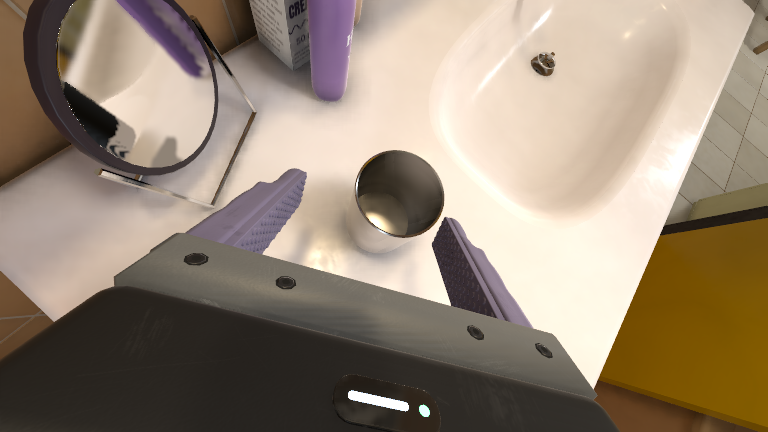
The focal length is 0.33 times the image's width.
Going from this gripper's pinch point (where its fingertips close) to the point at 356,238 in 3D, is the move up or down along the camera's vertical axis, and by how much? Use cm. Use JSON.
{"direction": "down", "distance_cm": 2.7}

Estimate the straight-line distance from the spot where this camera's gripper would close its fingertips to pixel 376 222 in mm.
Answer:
129

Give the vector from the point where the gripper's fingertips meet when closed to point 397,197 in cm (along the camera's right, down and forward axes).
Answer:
(2.3, -1.8, 13.6)

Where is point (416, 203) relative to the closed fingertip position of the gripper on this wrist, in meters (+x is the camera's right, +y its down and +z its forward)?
(0.042, -0.010, 0.104)

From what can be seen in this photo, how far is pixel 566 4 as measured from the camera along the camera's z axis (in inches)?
24.46

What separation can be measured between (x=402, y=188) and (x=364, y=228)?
84 millimetres

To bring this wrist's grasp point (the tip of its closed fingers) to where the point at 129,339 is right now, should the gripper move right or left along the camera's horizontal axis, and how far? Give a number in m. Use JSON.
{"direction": "left", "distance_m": 0.032}

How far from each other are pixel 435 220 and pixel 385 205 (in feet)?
0.350

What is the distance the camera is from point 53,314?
0.777 ft

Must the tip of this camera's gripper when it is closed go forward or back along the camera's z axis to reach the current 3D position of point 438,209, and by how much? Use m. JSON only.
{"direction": "forward", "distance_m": 0.047}

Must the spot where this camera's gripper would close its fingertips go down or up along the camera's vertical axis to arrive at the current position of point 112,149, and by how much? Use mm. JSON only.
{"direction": "up", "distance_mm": 42}

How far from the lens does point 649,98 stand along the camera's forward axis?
0.524 meters

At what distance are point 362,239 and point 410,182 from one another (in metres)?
0.075

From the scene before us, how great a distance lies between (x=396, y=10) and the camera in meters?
0.411

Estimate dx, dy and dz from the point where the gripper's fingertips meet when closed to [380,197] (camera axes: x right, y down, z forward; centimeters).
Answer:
(0.3, -1.8, 13.7)

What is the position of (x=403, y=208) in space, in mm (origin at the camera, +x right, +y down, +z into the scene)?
(23, -9, 325)

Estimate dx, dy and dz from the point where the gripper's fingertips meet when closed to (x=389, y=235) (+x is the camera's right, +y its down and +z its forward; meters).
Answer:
(0.012, 0.019, 0.027)

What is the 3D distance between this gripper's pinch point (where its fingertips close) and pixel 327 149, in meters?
0.173

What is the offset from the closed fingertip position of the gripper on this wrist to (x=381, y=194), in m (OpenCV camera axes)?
(0.005, -0.022, 0.138)

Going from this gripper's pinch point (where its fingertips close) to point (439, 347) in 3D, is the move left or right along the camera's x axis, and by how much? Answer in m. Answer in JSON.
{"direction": "right", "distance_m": 0.020}
